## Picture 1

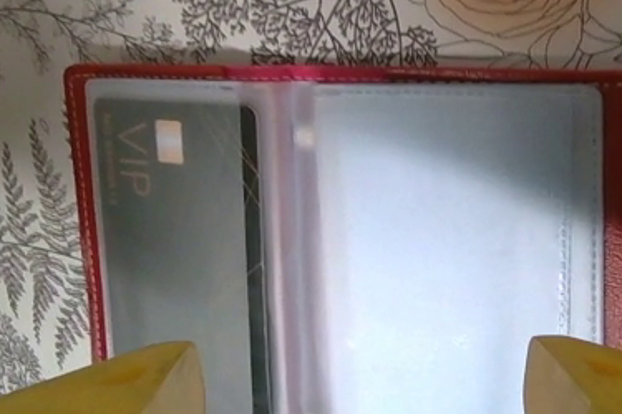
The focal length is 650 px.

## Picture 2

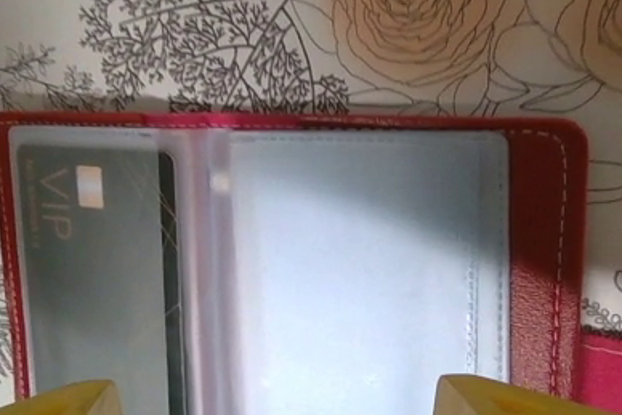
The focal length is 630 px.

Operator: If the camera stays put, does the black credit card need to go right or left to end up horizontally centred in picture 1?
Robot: Right
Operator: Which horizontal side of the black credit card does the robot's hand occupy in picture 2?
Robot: Right
